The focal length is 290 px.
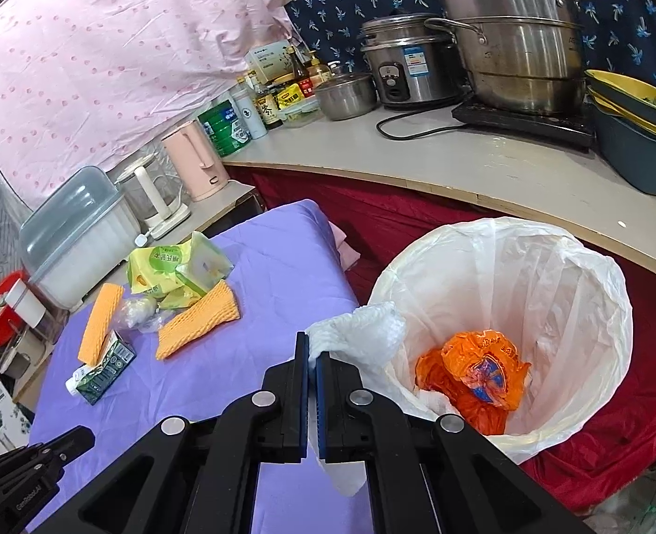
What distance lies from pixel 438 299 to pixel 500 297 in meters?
0.090

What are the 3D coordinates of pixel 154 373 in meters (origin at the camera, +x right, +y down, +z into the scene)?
(-0.226, 0.140, 0.315)

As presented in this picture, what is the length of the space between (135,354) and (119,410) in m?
0.093

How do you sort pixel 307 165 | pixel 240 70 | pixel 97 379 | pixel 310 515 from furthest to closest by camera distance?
pixel 240 70, pixel 307 165, pixel 97 379, pixel 310 515

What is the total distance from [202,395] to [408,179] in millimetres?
387

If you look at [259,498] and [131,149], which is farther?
[131,149]

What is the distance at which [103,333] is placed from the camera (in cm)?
32.2

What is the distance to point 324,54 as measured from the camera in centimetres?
99.5

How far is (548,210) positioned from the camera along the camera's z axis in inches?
10.19

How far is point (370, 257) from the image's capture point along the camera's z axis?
2.556ft

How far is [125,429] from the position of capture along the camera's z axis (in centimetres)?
25.3

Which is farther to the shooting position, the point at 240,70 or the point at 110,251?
the point at 240,70

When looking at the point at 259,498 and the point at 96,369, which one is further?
the point at 96,369

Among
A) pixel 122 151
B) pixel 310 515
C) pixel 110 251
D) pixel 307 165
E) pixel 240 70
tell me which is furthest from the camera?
pixel 240 70

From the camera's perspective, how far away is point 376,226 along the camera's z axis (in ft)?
2.181

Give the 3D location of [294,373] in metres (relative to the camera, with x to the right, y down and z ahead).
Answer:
(-0.011, 0.036, 0.093)

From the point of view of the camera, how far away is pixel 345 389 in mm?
88

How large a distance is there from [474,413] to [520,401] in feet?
0.227

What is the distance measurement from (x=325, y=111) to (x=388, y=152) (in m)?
0.400

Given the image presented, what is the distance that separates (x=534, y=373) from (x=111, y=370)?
1.955ft

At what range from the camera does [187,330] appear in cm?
34.1

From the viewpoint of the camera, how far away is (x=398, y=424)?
0.067 m

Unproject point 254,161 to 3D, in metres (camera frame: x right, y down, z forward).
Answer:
(-0.197, -0.288, 0.737)
